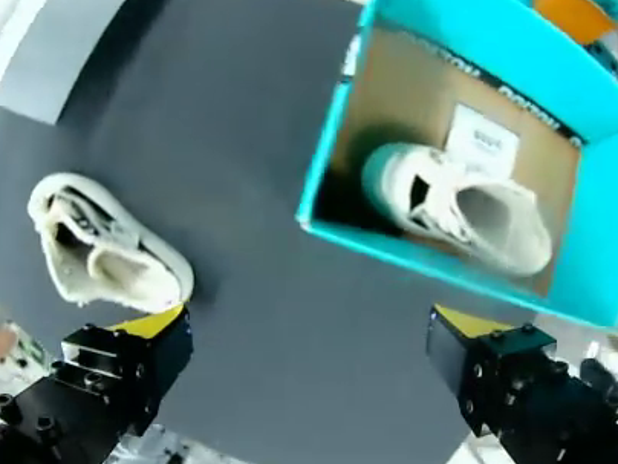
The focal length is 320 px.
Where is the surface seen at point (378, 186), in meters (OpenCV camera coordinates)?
(0.071, -0.047, 0.326)

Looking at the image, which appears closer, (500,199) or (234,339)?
(500,199)

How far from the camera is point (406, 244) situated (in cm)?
34.3

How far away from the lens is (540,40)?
24.2 centimetres

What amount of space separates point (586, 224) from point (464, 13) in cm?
33.5

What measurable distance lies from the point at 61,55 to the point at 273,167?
1.145ft

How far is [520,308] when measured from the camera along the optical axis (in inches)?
15.57

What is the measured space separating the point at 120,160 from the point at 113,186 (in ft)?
0.116

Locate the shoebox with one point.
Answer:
[335,164]

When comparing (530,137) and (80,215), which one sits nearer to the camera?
(80,215)

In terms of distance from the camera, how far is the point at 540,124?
370 mm

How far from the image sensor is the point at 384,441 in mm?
408

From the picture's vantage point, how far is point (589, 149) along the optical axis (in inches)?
13.76

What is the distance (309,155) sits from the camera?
374 mm

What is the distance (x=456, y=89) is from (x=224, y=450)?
615 mm

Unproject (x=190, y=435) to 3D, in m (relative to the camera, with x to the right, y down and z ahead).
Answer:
(-0.178, 0.314, 0.400)

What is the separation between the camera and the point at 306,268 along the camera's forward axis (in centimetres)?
38.4

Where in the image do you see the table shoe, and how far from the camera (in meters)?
(106, 241), 0.294 meters

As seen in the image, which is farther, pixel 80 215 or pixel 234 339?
pixel 234 339
